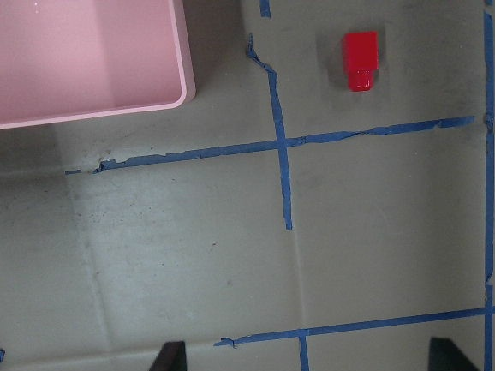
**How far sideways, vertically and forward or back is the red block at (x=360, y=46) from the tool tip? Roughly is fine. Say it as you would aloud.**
right by seven centimetres, up by twenty centimetres and forward by twenty-six centimetres

